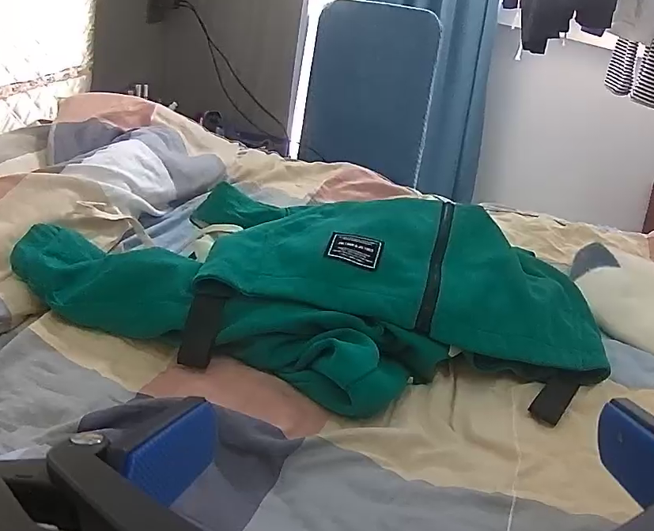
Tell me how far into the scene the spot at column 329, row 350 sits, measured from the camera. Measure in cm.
59.3
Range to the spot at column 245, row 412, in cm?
55.9
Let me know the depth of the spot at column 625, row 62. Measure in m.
2.059
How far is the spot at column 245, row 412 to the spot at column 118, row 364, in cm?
15.5
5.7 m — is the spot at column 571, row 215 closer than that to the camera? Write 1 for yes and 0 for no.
1
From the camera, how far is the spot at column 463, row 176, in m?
2.551
